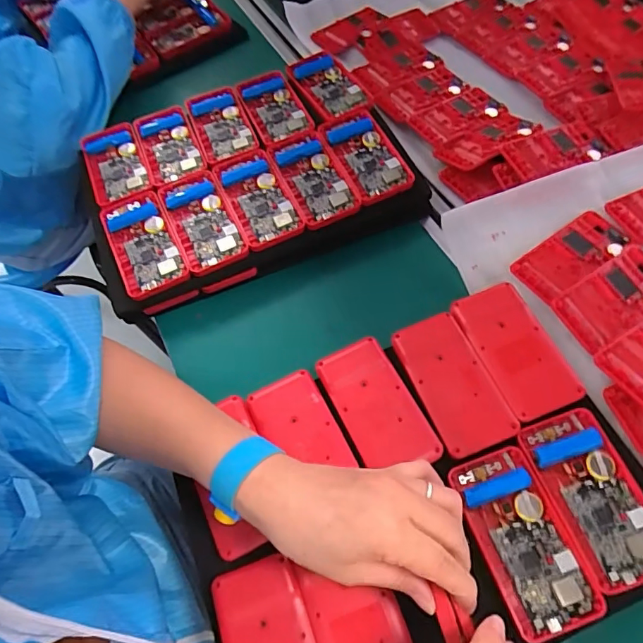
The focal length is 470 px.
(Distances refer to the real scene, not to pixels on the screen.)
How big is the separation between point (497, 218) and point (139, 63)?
0.54 m

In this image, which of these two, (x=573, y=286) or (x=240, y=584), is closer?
(x=240, y=584)

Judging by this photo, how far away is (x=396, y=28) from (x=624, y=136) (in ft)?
1.09

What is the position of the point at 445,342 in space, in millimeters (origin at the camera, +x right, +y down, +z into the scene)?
(109, 18, 417)

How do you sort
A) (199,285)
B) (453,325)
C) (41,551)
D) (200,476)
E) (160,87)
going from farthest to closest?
(160,87), (199,285), (453,325), (200,476), (41,551)

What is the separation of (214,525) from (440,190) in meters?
0.41

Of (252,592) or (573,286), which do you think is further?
(573,286)

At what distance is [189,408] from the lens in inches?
13.50

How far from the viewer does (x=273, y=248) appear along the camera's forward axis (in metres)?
0.47

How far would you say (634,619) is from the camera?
330 millimetres

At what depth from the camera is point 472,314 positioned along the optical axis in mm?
424

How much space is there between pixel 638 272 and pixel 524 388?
0.572ft

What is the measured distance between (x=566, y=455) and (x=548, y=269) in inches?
7.10

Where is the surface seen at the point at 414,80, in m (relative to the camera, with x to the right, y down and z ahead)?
(0.119, -0.308, 0.606)

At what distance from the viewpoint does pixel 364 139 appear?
1.665 ft

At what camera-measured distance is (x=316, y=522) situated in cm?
28.0

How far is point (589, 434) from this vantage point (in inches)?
14.71

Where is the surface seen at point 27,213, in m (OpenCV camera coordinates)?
(-0.455, -0.167, 0.732)

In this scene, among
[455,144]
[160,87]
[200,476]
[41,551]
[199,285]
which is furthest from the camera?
[160,87]

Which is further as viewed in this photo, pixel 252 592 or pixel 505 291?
pixel 505 291

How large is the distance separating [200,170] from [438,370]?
32.2 cm

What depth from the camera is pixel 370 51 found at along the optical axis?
63.3cm

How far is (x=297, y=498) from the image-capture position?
29.2cm
